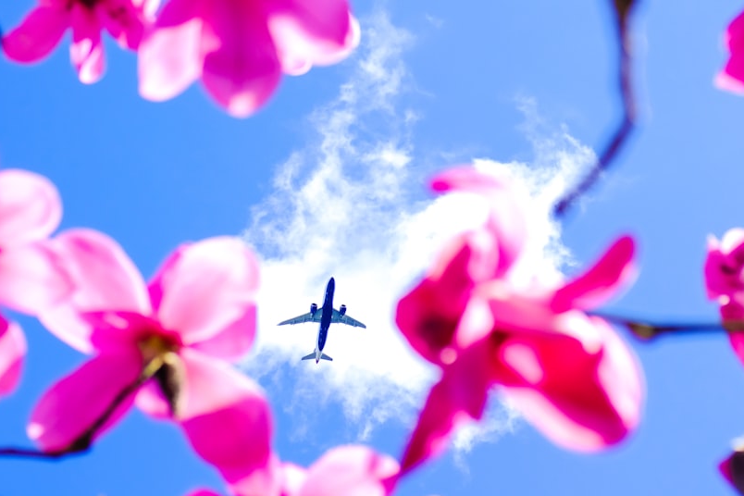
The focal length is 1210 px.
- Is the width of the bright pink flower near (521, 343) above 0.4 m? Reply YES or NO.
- NO
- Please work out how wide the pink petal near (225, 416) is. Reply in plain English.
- Best guess: 0.059 m.
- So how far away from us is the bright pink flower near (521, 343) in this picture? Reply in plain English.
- Somewhere near 0.757 m.
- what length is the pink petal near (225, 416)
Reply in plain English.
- Estimated 0.093 m.
